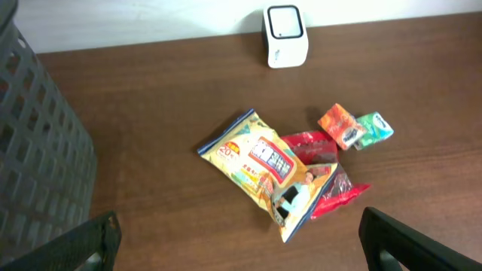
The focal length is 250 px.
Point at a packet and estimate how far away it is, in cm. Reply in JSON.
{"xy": [248, 153], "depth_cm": 41.0}
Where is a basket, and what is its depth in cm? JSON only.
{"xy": [47, 154], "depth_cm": 27.7}
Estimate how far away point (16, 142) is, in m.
0.228
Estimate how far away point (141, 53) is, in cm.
58.8
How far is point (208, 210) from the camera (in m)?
0.402
